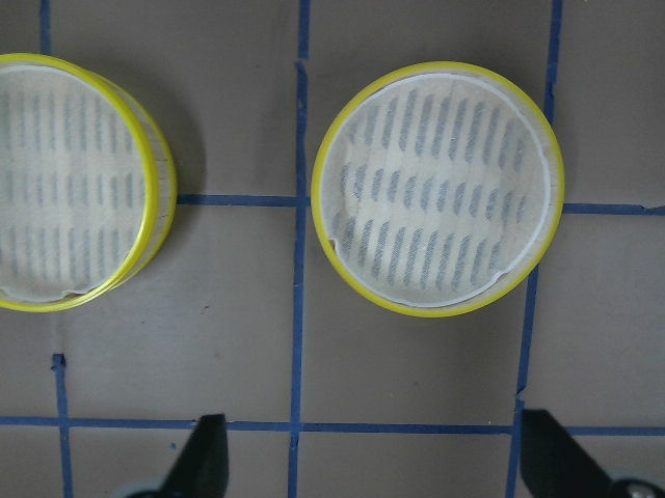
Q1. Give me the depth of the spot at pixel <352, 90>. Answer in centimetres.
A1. 46.2 cm

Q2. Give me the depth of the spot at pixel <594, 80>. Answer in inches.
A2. 18.1 in

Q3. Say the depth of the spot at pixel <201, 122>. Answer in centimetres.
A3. 46.0 cm

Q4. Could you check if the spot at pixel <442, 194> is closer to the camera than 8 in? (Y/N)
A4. N

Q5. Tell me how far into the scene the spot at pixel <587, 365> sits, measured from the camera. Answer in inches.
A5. 19.7 in

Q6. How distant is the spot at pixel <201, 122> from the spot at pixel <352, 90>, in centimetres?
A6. 14.8 cm

